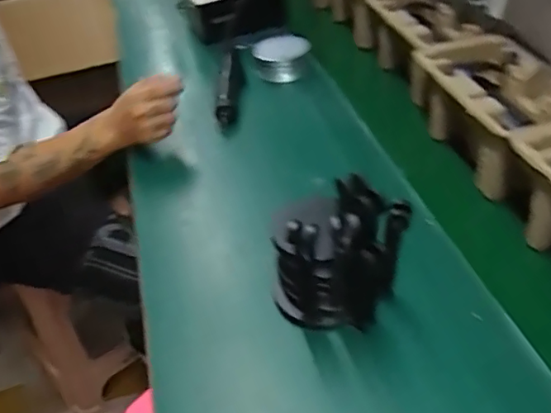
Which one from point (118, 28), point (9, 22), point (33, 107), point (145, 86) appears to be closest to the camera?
point (145, 86)

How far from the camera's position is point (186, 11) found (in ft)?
3.71

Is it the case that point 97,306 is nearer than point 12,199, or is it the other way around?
point 12,199

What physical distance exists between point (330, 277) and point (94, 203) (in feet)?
2.27

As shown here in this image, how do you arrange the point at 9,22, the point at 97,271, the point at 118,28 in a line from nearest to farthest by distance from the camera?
the point at 97,271 → the point at 9,22 → the point at 118,28

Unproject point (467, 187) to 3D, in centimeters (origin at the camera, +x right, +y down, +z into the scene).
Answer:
(25.1, -2.4, 69.5)

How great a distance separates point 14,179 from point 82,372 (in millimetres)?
645

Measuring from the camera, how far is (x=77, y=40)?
3.858ft

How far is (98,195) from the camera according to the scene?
3.481 ft

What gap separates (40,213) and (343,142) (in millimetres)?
644

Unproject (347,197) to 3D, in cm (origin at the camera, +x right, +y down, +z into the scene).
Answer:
(6.0, -0.8, 44.5)

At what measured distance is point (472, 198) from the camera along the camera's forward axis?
680 mm

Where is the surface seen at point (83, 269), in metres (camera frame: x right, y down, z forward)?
(-0.311, 0.103, 0.863)

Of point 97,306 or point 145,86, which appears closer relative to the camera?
point 145,86

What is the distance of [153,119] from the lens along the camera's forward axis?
2.395ft

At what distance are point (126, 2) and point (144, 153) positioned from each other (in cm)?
67.5

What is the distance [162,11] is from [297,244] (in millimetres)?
935

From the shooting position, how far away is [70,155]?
2.472 feet

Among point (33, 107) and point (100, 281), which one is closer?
point (100, 281)

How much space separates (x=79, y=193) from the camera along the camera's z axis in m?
1.04

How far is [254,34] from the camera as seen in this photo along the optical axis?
1.03m

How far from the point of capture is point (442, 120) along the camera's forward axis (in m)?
0.72

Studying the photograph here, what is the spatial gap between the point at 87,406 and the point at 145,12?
0.93 meters
